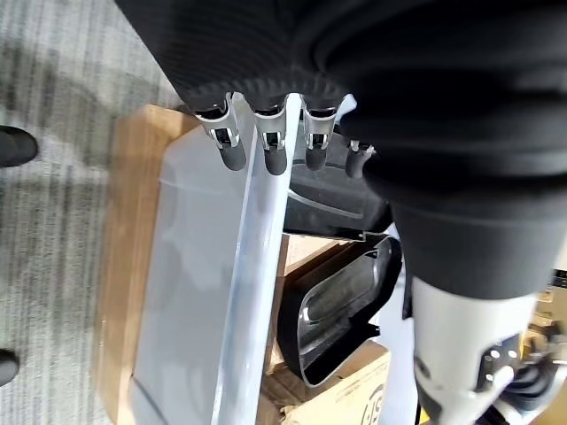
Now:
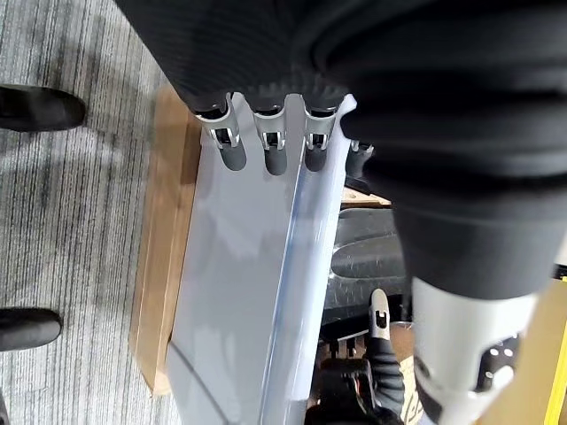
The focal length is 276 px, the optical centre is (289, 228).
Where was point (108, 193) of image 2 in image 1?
[64, 226]
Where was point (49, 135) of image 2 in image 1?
[0, 172]
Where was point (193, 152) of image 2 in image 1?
[152, 187]
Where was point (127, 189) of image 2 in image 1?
[84, 220]
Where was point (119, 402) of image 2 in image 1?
out of view
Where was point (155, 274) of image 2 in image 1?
[116, 308]
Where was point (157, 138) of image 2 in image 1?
[115, 170]
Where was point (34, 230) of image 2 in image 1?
out of view
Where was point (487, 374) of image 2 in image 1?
on the gripper
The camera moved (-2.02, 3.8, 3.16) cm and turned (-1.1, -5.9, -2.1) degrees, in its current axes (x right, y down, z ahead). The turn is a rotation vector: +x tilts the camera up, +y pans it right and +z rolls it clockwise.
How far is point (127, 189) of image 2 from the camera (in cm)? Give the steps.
Match in image 1: (84, 220)
Lens distortion: small
Without the rotation = (84, 220) rotated by (1.1, 5.9, 2.1) degrees = (125, 209)
Parallax in y = 209 − 189 = 20 px
Pixels from centre = 209 − 228 = -19 px
Depth = (focal length × move down − pixels from centre × move ahead) / parallax = (276 × 3.8 − (-19) × 3.16) / 20 = (1048.8 − (-60.04)) / 20 = 1108.84 / 20 = 55.4 cm
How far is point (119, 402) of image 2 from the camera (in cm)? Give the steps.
Match in image 1: out of view, so can't triangulate
Depth by eye ≈ 60.8 cm
